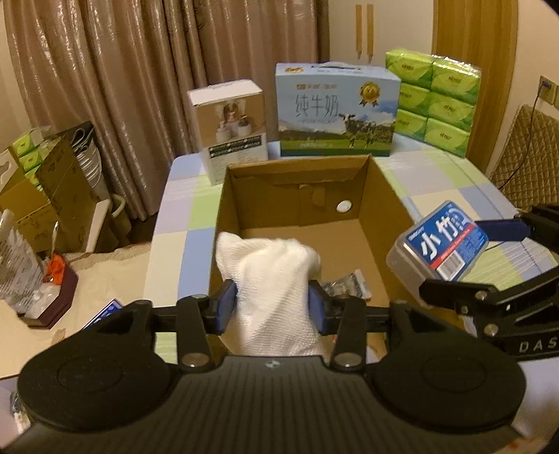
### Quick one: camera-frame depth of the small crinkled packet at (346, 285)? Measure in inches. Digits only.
13

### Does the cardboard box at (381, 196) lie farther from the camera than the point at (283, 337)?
yes

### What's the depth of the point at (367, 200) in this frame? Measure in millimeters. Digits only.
390

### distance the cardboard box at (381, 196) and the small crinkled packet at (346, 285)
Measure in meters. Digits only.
0.13

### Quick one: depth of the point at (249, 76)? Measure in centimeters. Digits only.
123

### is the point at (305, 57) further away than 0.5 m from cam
yes

